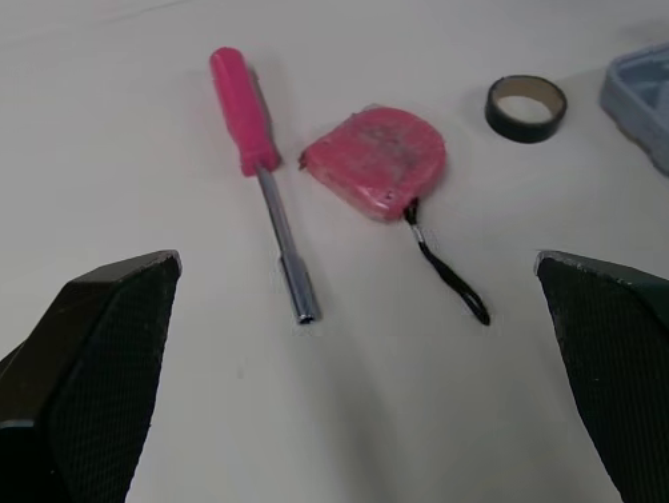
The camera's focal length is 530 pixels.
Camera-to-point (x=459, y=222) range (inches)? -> 9.8 inches
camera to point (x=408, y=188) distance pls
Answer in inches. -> 9.6 inches
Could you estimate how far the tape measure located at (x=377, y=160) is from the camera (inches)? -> 9.9 inches
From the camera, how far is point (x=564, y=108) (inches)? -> 10.8 inches
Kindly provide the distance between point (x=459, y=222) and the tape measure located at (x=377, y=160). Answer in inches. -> 1.9 inches
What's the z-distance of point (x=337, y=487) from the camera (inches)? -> 7.4 inches
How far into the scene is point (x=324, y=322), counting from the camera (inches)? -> 8.8 inches
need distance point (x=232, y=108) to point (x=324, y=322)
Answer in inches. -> 5.0 inches
